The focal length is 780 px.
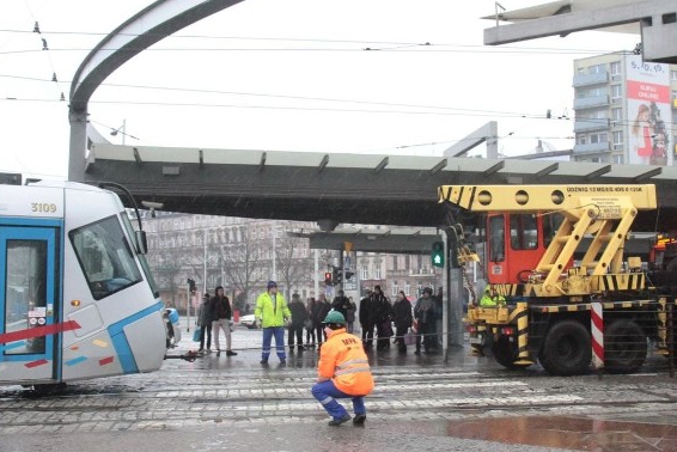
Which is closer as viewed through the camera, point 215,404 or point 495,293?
point 215,404

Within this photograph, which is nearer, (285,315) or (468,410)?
(468,410)

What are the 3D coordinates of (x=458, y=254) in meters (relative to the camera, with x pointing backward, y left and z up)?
(-15.89, -2.45, -0.57)

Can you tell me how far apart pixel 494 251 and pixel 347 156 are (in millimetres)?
8062

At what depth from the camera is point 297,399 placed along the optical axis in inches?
447

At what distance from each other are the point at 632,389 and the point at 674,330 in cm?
348

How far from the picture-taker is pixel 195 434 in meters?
8.54

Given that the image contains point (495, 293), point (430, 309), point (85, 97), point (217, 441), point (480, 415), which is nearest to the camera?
point (217, 441)

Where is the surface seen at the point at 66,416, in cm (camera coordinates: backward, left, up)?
(-1005, 347, -244)

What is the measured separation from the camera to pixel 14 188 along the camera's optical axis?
11820 millimetres

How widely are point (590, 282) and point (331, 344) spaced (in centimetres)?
798

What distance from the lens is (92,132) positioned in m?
22.2

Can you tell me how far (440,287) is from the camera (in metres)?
25.6

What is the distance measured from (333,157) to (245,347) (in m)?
6.88

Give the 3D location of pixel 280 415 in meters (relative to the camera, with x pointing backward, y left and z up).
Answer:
(-9.86, 0.73, -2.39)

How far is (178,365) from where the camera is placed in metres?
18.9

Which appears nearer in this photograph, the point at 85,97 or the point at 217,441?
the point at 217,441

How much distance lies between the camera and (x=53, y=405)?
11108 mm

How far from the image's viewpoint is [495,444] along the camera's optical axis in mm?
7861

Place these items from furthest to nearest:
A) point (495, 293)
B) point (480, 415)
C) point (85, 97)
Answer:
point (85, 97) → point (495, 293) → point (480, 415)

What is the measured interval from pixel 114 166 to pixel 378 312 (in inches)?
343

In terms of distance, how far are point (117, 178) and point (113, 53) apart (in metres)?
6.50

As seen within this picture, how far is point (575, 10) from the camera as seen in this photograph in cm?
1528
